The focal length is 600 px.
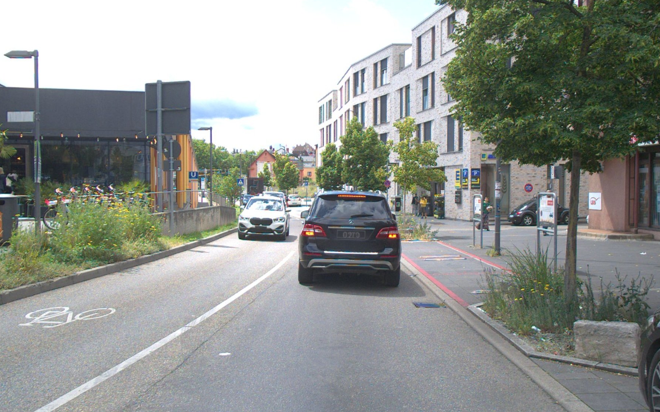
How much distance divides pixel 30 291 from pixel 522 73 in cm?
766

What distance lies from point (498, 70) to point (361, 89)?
54575 mm

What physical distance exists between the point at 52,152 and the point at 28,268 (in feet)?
70.6

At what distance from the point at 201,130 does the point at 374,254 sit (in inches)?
778

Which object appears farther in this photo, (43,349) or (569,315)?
(569,315)

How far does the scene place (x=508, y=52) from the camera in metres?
7.03

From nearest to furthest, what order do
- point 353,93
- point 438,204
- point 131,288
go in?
point 131,288 < point 438,204 < point 353,93

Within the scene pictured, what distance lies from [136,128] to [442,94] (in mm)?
26258

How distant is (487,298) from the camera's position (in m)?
8.25

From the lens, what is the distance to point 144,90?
21.4 metres

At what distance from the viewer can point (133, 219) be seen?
15559 millimetres

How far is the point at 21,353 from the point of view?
6.11 metres

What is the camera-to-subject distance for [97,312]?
8.25 m

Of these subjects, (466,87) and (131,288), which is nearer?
(466,87)

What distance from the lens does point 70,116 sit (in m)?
21.7

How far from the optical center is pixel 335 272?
1056 centimetres

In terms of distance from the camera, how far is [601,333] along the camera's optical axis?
19.2ft

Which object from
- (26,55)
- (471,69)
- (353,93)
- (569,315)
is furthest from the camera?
(353,93)

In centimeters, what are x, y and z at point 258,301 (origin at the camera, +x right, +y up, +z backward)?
(-111, -142, -934)

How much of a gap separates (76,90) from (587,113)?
19529mm

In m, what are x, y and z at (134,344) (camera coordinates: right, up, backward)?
(-2.11, -1.43, -6.49)

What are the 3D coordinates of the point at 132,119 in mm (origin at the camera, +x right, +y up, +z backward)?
(-7317, 3049, -22186)

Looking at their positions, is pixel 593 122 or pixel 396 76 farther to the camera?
pixel 396 76
